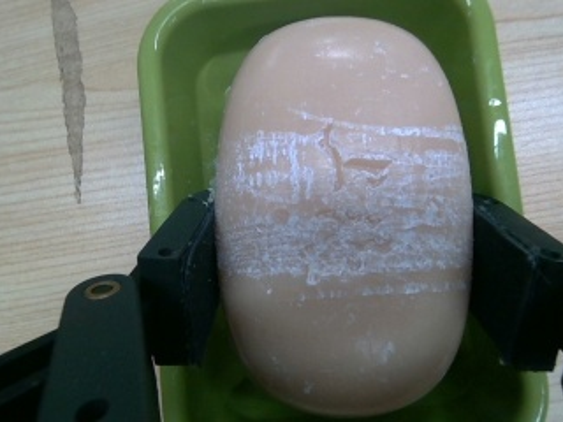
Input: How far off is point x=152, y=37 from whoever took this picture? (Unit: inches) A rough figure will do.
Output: 4 inches
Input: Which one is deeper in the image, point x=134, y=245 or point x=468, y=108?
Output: Point x=134, y=245
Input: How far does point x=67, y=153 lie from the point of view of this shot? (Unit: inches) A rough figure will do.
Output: 5 inches
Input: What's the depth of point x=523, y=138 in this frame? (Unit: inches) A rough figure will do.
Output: 5 inches
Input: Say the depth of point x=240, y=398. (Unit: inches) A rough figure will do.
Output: 5 inches
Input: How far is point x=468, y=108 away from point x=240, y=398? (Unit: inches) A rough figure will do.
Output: 4 inches
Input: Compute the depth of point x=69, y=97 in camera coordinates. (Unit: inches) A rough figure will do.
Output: 6 inches
